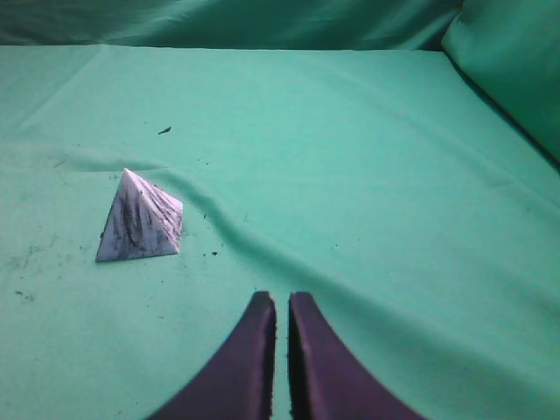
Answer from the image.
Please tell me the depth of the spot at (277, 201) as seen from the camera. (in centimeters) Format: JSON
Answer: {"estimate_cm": 37}
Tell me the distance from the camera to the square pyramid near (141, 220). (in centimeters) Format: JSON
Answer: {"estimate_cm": 32}
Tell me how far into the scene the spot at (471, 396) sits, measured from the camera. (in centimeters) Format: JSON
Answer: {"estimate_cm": 24}
